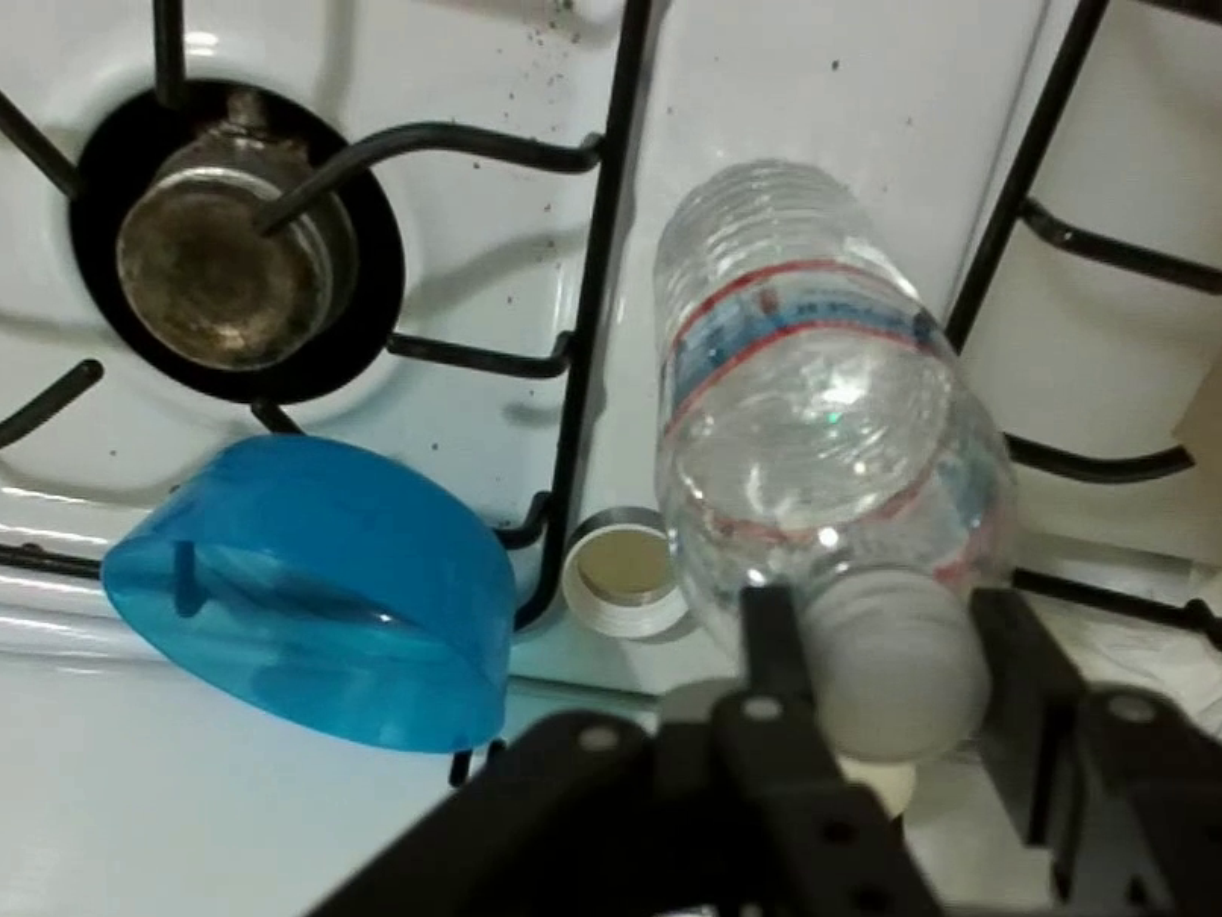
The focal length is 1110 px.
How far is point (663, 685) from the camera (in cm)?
40.3
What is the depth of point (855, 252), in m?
0.229
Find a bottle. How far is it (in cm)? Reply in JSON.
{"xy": [837, 482], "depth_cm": 18.0}
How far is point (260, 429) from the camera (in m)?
0.371
